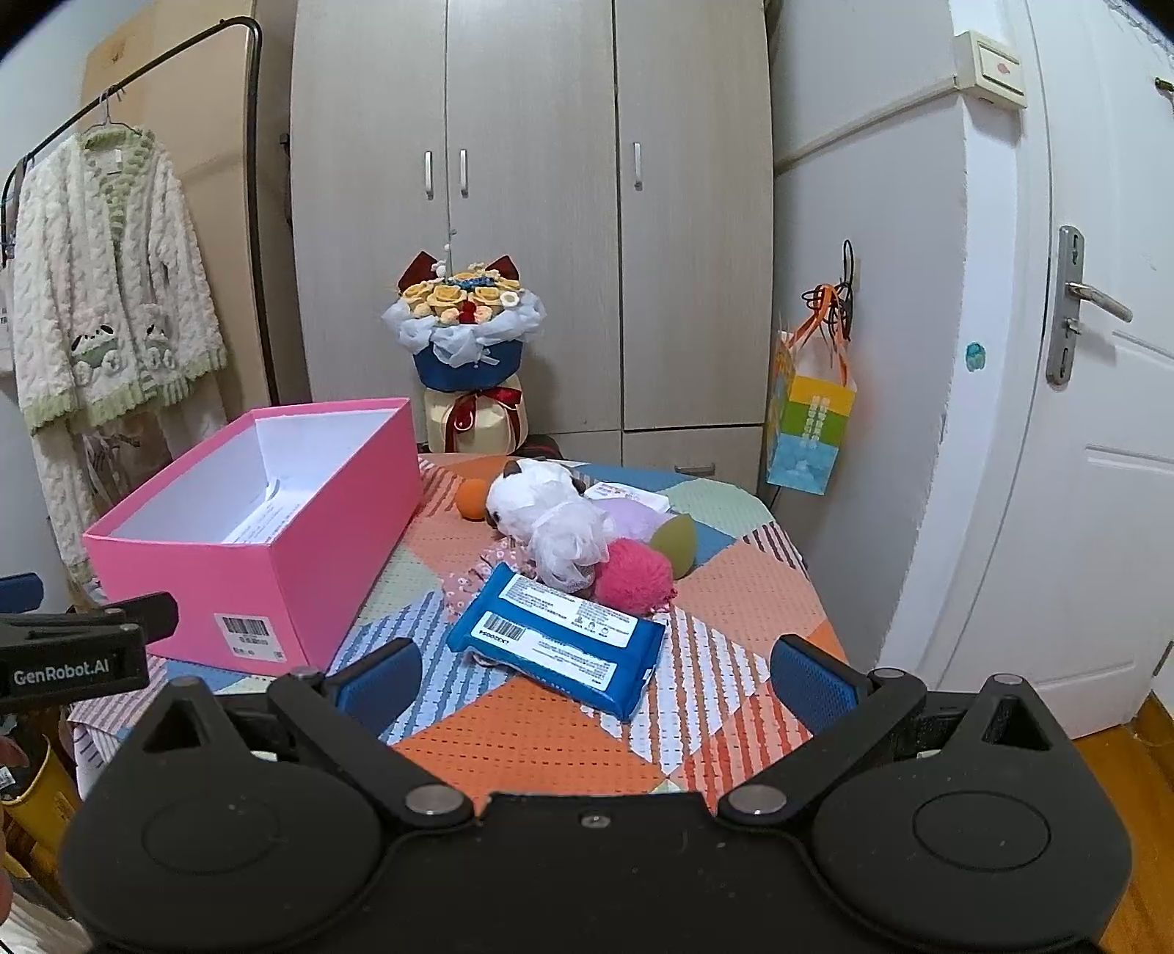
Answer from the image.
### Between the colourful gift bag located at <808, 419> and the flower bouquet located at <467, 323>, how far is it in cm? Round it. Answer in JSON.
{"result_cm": 56}

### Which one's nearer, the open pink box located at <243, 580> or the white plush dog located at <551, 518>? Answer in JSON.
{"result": "open pink box"}

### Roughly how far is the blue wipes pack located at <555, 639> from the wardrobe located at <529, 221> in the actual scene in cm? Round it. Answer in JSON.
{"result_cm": 95}

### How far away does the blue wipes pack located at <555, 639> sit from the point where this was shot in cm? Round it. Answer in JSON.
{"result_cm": 34}

